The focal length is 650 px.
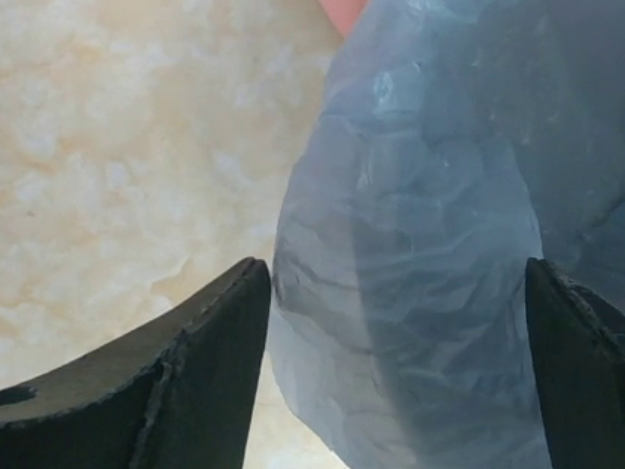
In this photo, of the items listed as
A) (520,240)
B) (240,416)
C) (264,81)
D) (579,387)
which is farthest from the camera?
(264,81)

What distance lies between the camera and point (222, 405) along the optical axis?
0.385ft

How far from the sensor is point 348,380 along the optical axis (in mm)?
143

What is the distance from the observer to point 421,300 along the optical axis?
135 millimetres

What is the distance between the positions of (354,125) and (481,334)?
5.4 centimetres

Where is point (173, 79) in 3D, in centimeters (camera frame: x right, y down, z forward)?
(-8.3, -9.4, 39.9)

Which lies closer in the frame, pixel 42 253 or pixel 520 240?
pixel 520 240

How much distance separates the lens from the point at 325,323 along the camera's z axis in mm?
141

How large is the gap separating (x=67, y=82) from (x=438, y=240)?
32.9 centimetres

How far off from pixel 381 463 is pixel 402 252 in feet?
0.163

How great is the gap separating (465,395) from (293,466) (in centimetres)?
29.3

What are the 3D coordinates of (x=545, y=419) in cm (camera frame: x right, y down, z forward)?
(4.7, 3.7, 12.7)

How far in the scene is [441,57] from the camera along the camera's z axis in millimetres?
135

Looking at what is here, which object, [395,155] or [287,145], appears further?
[287,145]

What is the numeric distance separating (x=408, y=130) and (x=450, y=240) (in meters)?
0.026

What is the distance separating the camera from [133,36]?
398 millimetres

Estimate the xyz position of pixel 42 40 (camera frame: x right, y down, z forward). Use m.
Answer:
(-0.160, -0.116, 0.399)

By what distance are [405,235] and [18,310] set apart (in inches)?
13.27

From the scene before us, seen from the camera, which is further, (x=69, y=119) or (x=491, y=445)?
(x=69, y=119)

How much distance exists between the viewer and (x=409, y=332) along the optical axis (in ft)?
0.444

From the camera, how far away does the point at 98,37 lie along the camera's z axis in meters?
0.398

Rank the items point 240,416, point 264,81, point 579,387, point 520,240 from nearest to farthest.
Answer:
point 579,387 → point 240,416 → point 520,240 → point 264,81

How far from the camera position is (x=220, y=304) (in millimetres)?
118
